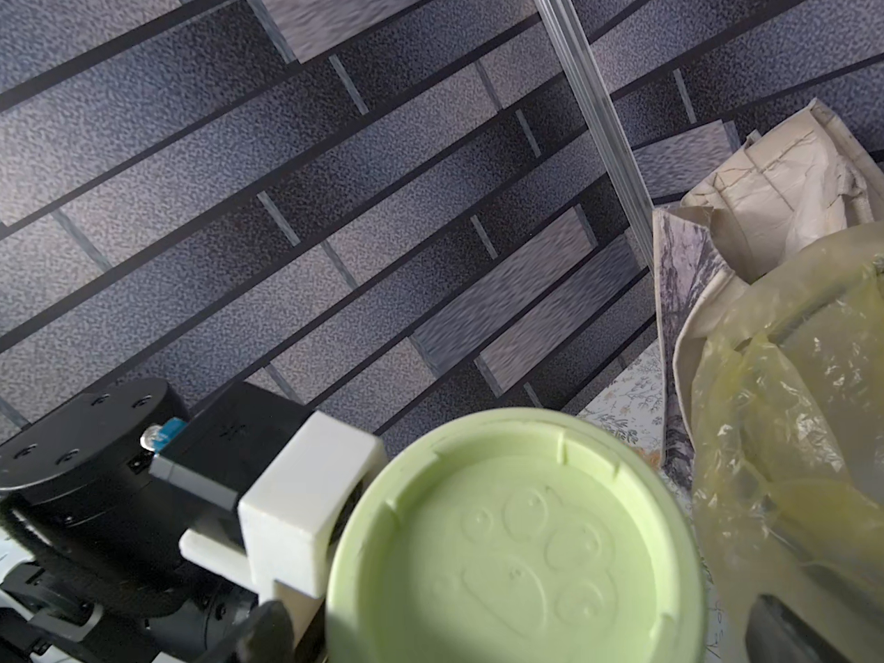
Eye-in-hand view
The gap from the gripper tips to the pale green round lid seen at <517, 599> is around 0.6 cm.
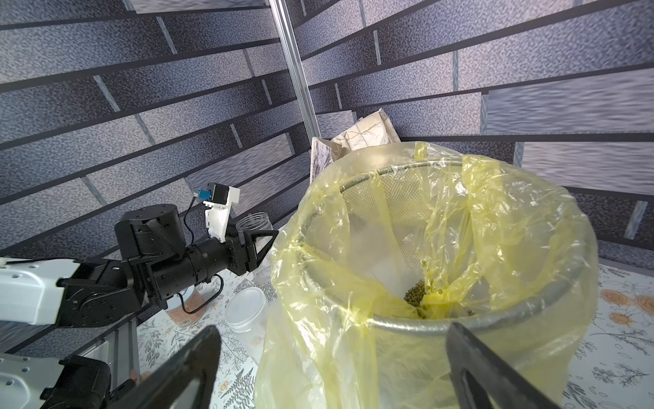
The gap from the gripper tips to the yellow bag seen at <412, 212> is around 27.1 cm.
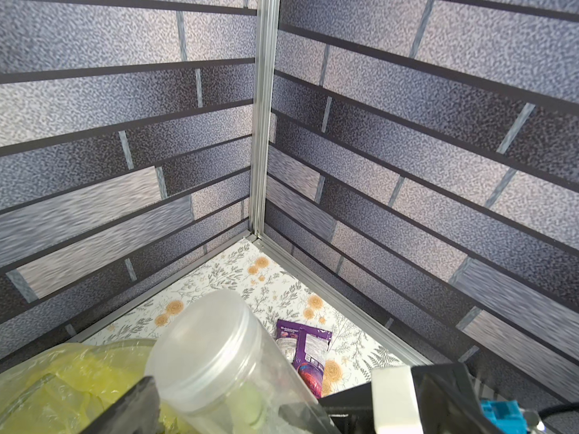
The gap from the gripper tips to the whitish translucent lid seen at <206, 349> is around 4.0 cm.
